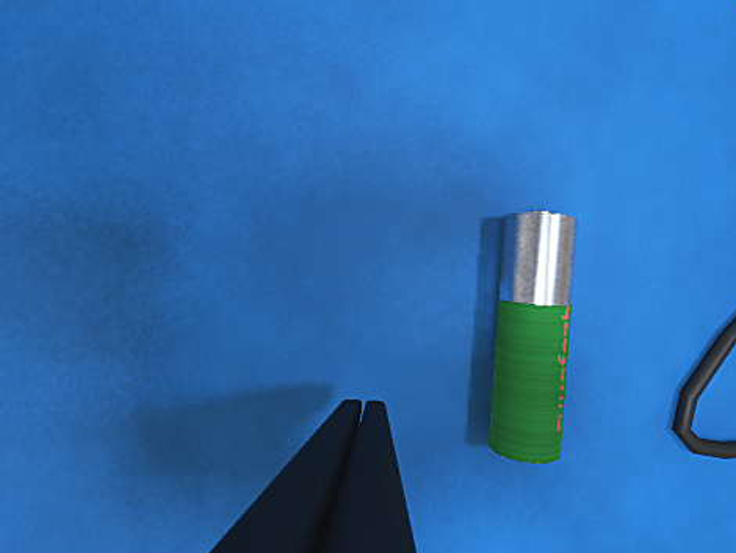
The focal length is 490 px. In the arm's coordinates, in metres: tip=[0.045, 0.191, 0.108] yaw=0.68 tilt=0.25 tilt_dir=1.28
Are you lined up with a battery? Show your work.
Battery: pixel (533, 336)
Going straight down, the gripper lands at: (354, 381)
Error right in the picture ~ 0.047 m
Error up in the picture ~ 0.018 m
Picture right, in the arm's axes = (cos(yaw), sin(yaw)) = (cos(0.68), sin(0.68)) = (0.778, 0.629)
Picture up, in the arm's axes = (-sin(yaw), cos(yaw)) = (-0.629, 0.778)
Move = error right * picture right + error up * picture up = 0.047 * (0.778, 0.629) + 0.018 * (-0.629, 0.778) = (0.025, 0.044) m
Target = tip + move = (0.045, 0.191) + (0.025, 0.044) = (0.070, 0.235) m
Distance to move = sqrt(0.025**2 + 0.044**2) = 0.051 m
Lined up (within 0.02 m)? 0.051 >= 0.02, so no
